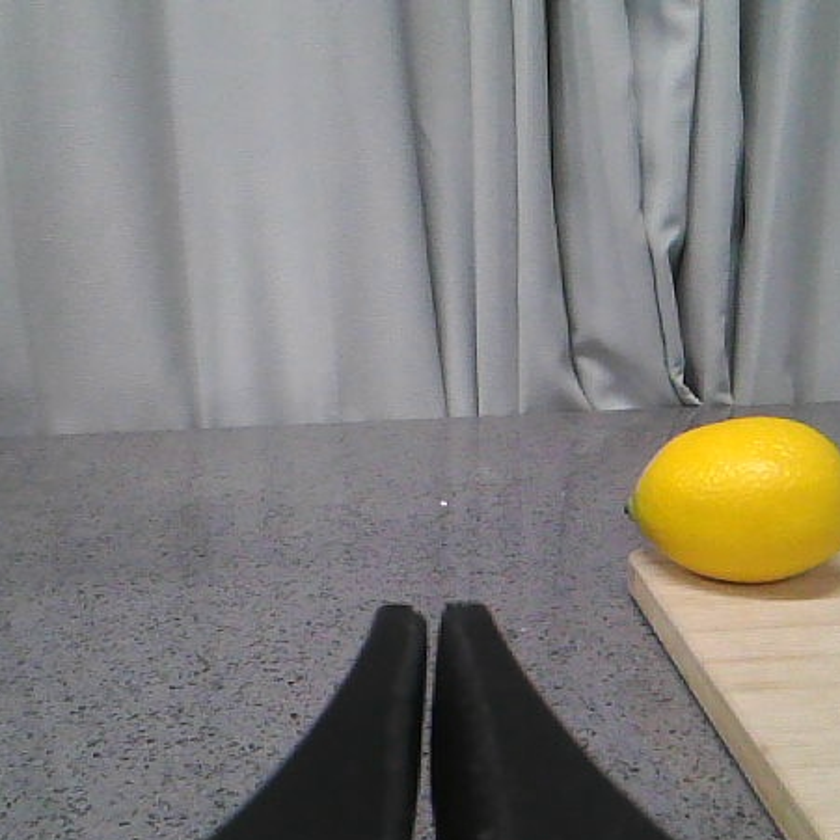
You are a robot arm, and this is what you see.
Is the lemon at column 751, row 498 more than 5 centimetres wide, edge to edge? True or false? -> True
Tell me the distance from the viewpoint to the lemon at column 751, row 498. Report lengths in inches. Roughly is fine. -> 14 inches
